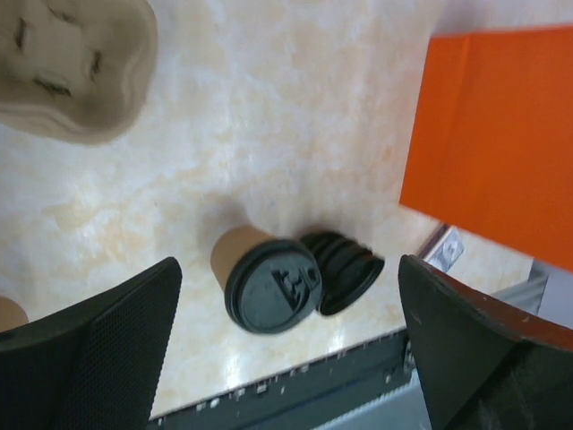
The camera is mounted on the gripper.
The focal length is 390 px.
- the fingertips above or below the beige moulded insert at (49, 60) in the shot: below
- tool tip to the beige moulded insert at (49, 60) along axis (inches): 6.4
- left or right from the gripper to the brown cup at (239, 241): left
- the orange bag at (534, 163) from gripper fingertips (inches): 12.7
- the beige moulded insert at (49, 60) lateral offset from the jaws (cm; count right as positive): -16.1
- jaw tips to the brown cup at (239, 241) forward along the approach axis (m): 0.134
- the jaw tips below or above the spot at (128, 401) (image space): above
